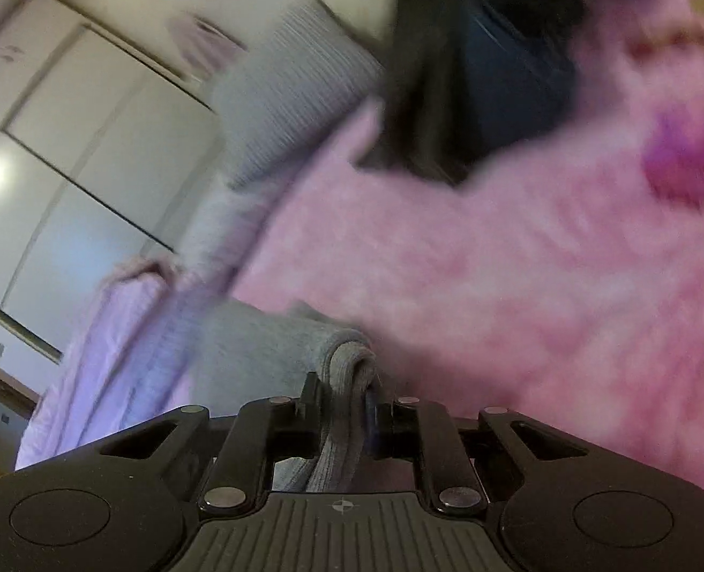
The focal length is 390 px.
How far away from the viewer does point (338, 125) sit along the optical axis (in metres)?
0.777

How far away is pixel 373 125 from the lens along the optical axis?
624 mm

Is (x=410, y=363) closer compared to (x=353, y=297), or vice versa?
(x=410, y=363)

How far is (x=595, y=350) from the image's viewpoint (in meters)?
0.136

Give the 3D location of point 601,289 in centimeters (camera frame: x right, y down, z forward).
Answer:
(10.6, 0.2, 14.7)

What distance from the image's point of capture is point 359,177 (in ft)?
1.697

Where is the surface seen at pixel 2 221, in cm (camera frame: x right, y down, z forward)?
(-187.6, -34.4, 152.5)

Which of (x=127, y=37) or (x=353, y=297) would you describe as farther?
(x=127, y=37)

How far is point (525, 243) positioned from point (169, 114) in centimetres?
234.7

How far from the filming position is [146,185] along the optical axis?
196.6cm

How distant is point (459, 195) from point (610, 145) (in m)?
0.126

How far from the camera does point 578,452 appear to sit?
0.223 ft

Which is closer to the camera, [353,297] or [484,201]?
[484,201]

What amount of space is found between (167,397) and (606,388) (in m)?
0.783

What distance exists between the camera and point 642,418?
0.106m

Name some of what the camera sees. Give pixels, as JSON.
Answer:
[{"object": "pants", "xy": [278, 344]}]

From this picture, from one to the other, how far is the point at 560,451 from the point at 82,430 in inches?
34.73

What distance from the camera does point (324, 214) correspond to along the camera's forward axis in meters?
0.558
